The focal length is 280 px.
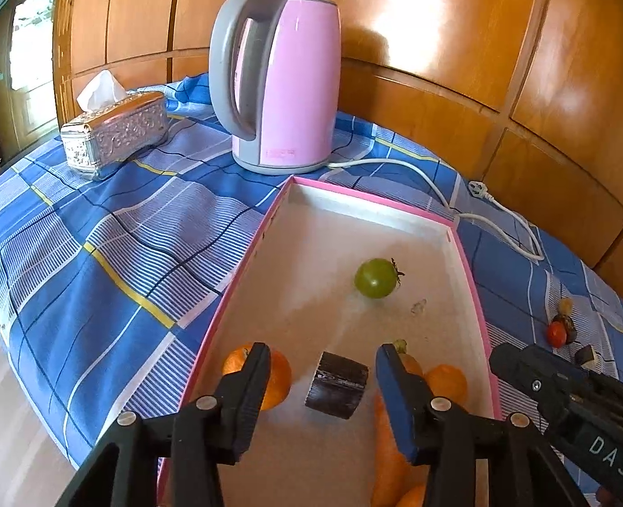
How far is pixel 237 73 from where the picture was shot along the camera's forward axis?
0.893 feet

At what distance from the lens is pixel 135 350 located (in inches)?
5.94

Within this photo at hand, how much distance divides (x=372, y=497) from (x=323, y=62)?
0.392 m

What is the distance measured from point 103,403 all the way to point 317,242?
222 mm

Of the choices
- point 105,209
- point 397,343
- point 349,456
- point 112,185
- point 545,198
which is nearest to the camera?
point 349,456

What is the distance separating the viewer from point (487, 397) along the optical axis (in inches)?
5.58

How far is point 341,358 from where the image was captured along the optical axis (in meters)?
0.142

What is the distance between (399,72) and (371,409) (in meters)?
0.494

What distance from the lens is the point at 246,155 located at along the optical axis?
335 mm

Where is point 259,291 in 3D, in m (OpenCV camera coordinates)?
(-0.039, 0.027, 0.200)

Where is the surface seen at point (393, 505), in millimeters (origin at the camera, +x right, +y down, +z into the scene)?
(42, 132, 96)

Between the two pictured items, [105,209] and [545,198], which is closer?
[105,209]

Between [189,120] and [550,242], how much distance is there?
0.736 meters

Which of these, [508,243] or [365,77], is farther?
[365,77]

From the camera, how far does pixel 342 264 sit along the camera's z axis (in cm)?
24.2

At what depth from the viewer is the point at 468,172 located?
44.4 centimetres

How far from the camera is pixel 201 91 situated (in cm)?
53.6

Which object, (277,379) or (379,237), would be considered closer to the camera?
(277,379)

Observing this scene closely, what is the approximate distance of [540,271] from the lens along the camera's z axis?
29.0 cm

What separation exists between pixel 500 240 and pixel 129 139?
1.828 ft

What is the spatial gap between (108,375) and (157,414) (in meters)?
0.047

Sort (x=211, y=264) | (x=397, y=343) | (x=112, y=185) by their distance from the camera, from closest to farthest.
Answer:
1. (x=397, y=343)
2. (x=211, y=264)
3. (x=112, y=185)

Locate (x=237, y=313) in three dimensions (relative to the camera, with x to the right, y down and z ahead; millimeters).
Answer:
(-49, 39, 177)
